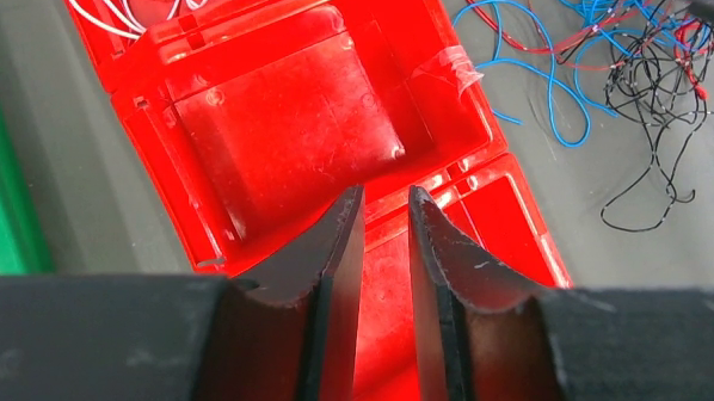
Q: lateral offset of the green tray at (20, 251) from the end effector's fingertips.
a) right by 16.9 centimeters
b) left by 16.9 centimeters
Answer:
b)
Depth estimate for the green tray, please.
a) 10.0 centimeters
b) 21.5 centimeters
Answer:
b)
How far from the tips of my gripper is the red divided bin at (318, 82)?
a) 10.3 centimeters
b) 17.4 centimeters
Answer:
b)
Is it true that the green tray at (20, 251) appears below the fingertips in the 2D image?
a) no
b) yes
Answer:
b)
